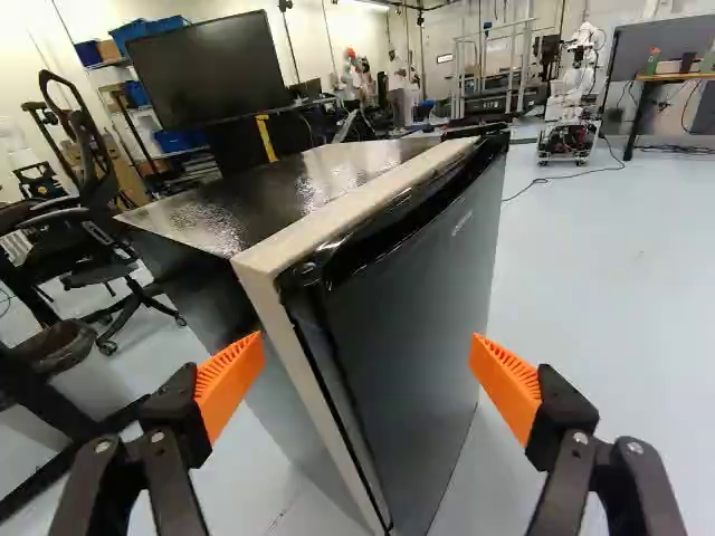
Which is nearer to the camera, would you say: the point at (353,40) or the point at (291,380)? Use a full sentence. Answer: Out of the point at (353,40) and the point at (291,380), closest to the camera is the point at (291,380).
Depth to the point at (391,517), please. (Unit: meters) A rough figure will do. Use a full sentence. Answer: From the viewpoint of this photo, the point at (391,517) is 0.4 meters away.
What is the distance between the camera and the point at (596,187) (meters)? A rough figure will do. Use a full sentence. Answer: Measured from the camera, the point at (596,187) is 2.2 meters away.
